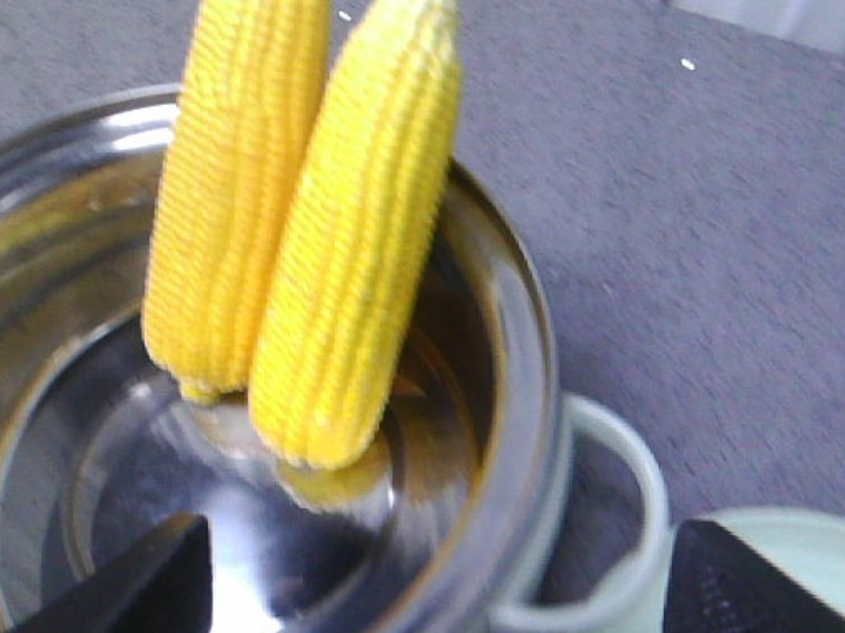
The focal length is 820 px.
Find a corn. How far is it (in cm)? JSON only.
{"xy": [253, 83], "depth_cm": 26.0}
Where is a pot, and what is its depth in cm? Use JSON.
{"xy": [375, 582], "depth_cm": 30.4}
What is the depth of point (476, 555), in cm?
22.1
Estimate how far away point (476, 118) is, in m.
0.500
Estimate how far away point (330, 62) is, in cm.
27.2
